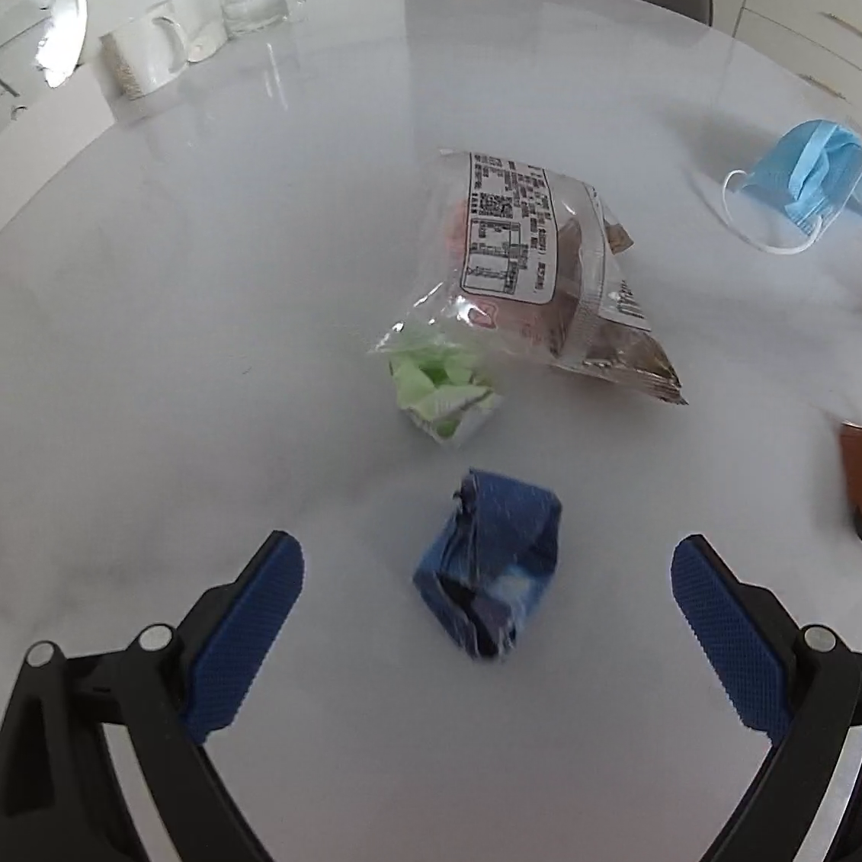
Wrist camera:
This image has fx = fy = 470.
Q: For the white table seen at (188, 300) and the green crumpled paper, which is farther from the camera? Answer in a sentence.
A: The white table is the farther one.
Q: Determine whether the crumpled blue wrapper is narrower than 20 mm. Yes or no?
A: No
